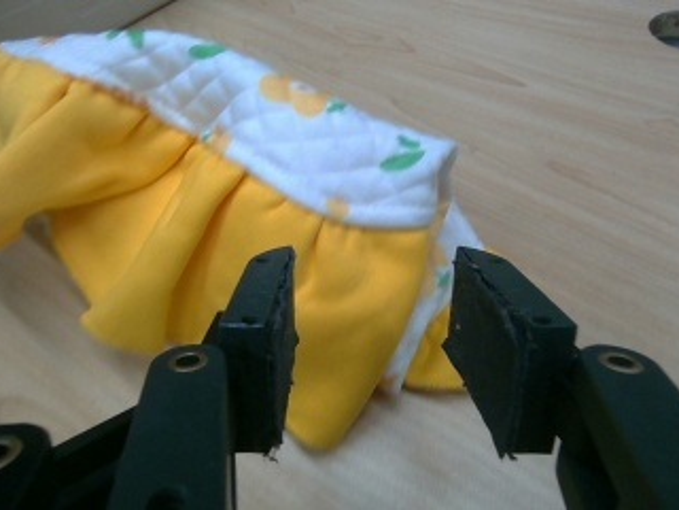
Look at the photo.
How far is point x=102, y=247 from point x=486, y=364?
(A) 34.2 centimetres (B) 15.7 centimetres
B
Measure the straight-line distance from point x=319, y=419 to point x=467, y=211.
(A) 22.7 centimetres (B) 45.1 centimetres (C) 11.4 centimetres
C
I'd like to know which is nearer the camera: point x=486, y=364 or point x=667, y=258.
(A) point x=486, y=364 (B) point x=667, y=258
A
